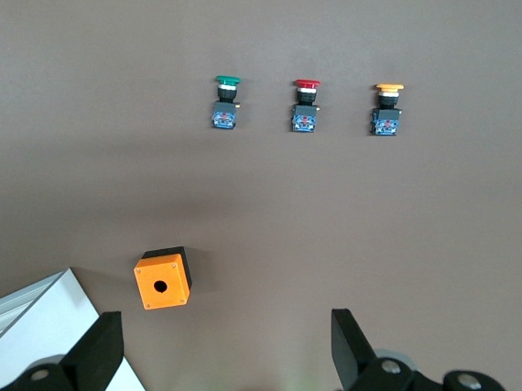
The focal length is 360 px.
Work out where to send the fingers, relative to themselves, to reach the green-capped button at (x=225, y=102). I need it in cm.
left by 2.3; up by 14.5; forward by 39.8
